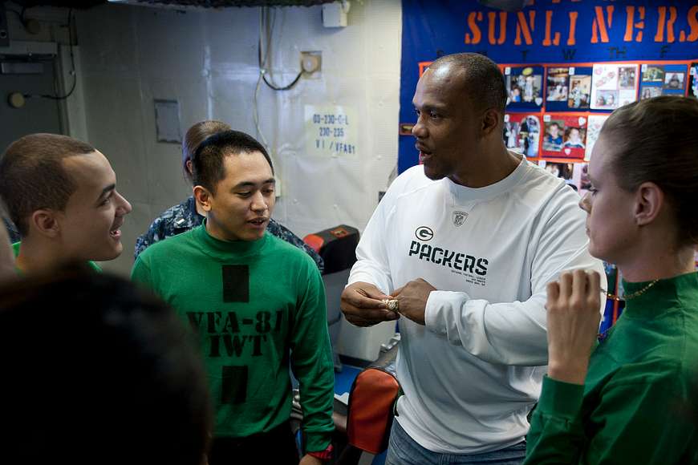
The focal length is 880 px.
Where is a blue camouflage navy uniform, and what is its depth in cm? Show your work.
Location: (193, 219)
Opposite edges: (152, 224), (314, 250)
Size in pixels = √((314 - 152)² + (250 - 224)²) = 164 px
True size ≈ 43.6 cm
Depth = focal length · true size / size in pixels = 880 · 43.6 / 164 = 234.0 cm
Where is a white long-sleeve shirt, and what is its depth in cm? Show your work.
Location: (474, 298)
Opposite edges: (459, 450), (484, 187)
Size in pixels = √((484 - 459)² + (450 - 187)²) = 264 px
True size ≈ 52.0 cm
Depth = focal length · true size / size in pixels = 880 · 52.0 / 264 = 173.3 cm
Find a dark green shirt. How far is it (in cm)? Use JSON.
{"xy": [626, 431], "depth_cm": 132.4}
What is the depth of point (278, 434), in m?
1.86
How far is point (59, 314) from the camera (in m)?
1.06
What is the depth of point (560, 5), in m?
2.81
